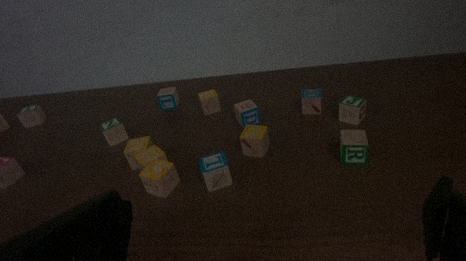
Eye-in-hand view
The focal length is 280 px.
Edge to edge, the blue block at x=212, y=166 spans 1.1 inches.
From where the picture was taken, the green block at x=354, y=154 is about 13.2 inches away.
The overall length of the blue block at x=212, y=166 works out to 1.6 inches.
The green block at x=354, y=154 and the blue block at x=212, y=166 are 6.6 inches apart.
